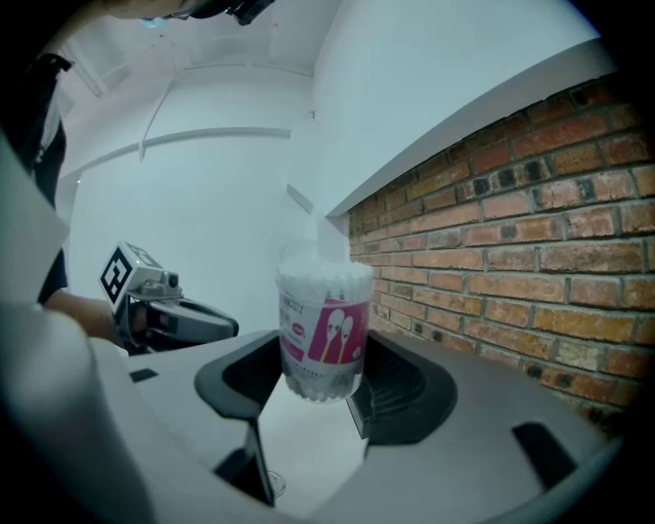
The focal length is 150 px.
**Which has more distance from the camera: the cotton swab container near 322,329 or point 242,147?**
Probably point 242,147.

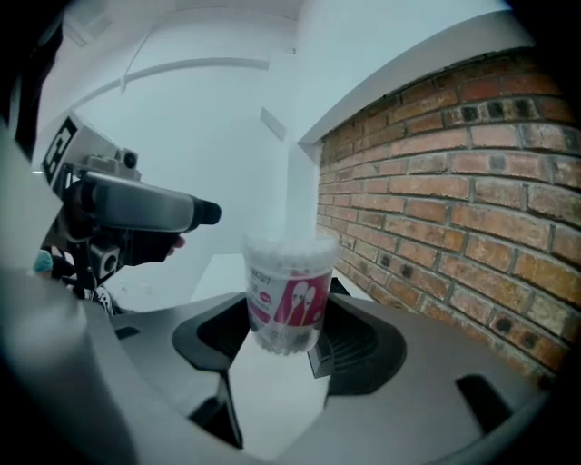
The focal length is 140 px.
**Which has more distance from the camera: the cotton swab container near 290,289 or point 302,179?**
Probably point 302,179.

